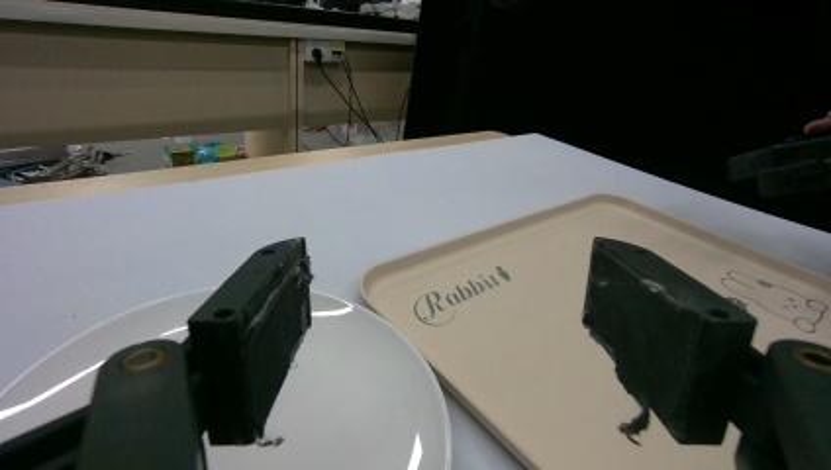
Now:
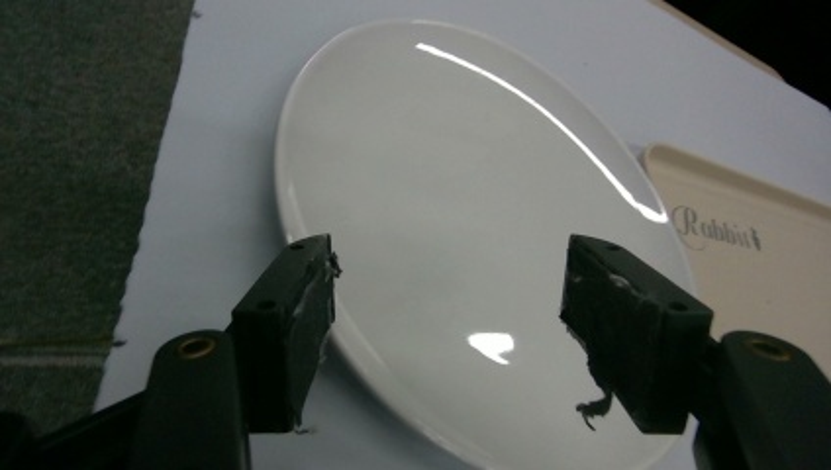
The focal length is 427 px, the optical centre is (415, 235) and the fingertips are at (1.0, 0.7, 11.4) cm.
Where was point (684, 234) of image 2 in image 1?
[431, 316]
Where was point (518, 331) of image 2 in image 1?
out of view
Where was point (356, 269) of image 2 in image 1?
out of view
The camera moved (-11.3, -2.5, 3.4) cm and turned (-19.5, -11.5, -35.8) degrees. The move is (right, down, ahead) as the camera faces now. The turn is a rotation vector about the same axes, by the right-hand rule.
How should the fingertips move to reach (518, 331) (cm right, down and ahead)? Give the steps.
Same point in image 1: out of view, so can't triangulate
Depth by eye ≈ 17.1 cm
Right of the camera = (x − centre x) × depth ÷ focal length = (518 − 415) × 17.1 ÷ 427 = 4.1 cm
Down from the camera = (y − centre y) × depth ÷ focal length = (331 − 235) × 17.1 ÷ 427 = 3.8 cm
From the fingertips = (right, down, depth) − fingertips = (4.1, 3.8, 17.1) − (1.0, 0.7, 11.4) = (3.1, 3.1, 5.7) cm
Would closing now pinch that exact spot? no
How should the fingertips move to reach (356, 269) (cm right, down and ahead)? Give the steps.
Same point in image 1: out of view, so can't triangulate
Depth by eye ≈ 14.8 cm
Right of the camera = (x − centre x) × depth ÷ focal length = (356 − 415) × 14.8 ÷ 427 = -2.0 cm
Down from the camera = (y − centre y) × depth ÷ focal length = (269 − 235) × 14.8 ÷ 427 = 1.2 cm
From the fingertips = (right, down, depth) − fingertips = (-2.0, 1.2, 14.8) − (1.0, 0.7, 11.4) = (-3.0, 0.5, 3.4) cm
Would closing now pinch that exact spot? no
